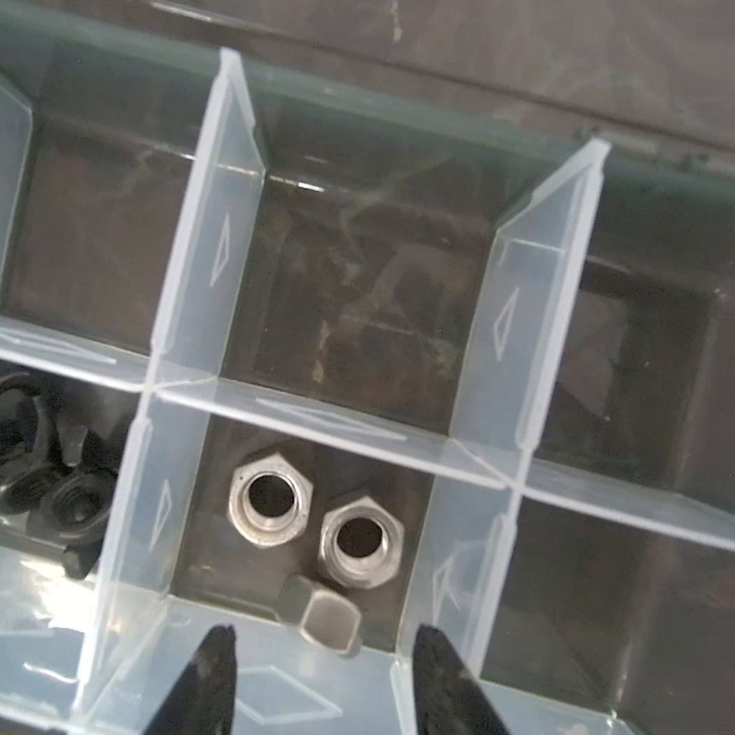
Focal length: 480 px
Tell me the width of the small silver nut near (361, 557) in the real world. In inches, please. Just the number.
Answer: 0.9
